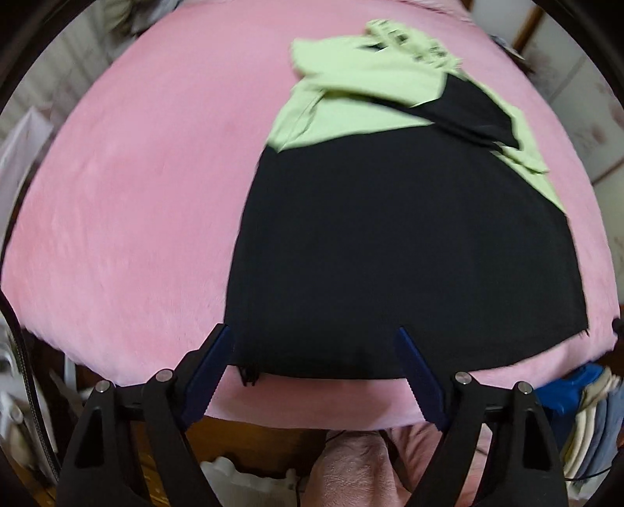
Depth estimate for the fuzzy pink blanket at column 129, row 217, please.
A: 77 mm
B: 129 mm
C: 365 mm
D: 217 mm
D
Depth comparison between the large black cloth garment at column 397, row 253 and the pale green garment at column 367, row 94: which is farther?
A: the large black cloth garment
B: the pale green garment
B
How far is the spot at pixel column 199, row 119 from me, looking through this camera?
A: 2525 mm
B: 1181 mm
C: 553 mm
D: 259 mm
D
How far are the spot at pixel column 222, row 233 and the fuzzy pink blanket at column 129, row 217 from each other?
A: 129 mm
B: 86 mm
A
What's the camera's distance to the spot at pixel column 332, row 111?
A: 252 mm
B: 70 mm
C: 133 mm
A
Give me the depth of the spot at pixel column 300, row 212.
A: 206 mm
B: 310 mm
A
Find the distance between the pale green garment at column 367, row 94 and the spot at pixel column 386, row 212.
A: 198 mm
B: 306 mm
A
distance camera the spot at pixel column 272, row 332
A: 179 mm
B: 94 mm
A
